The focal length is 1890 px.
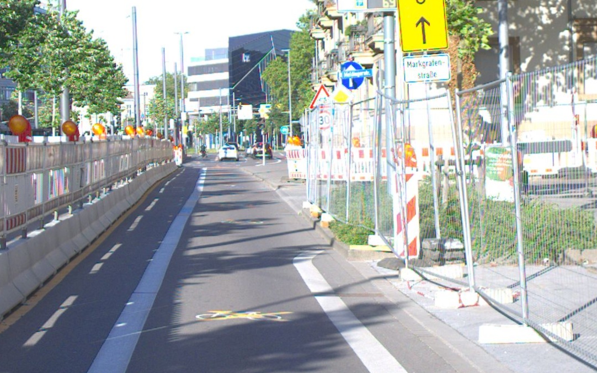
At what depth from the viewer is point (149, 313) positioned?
17.9 meters

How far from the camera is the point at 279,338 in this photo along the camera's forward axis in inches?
617

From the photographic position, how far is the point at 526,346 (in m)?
14.3

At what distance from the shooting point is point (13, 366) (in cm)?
1339

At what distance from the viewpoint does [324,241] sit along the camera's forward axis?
3055 cm

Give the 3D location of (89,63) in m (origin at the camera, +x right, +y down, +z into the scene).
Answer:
(-6.71, -3.94, 60.49)

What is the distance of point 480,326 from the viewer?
16648 millimetres

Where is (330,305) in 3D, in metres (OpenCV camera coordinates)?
(0.32, 1.19, 19.10)

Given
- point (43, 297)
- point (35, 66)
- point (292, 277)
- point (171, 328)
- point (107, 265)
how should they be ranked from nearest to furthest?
point (171, 328) < point (43, 297) < point (292, 277) < point (107, 265) < point (35, 66)

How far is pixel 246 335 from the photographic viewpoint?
1587cm

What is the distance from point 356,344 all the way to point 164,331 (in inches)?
72.0

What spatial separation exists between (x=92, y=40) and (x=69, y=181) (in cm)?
4636

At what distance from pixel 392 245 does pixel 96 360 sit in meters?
11.3

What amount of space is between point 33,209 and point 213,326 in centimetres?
360

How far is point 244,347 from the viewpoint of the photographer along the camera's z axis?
14860 mm

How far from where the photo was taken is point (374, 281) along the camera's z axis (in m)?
22.4

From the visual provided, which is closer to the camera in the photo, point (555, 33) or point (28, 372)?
point (28, 372)

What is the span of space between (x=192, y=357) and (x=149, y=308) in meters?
4.47

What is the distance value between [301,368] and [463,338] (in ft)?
8.30

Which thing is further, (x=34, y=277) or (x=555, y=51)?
(x=555, y=51)

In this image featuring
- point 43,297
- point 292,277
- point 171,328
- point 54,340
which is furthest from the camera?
point 292,277

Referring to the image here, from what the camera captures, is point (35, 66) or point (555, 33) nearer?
point (35, 66)

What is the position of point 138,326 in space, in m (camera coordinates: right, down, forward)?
(-1.41, 1.22, 16.56)
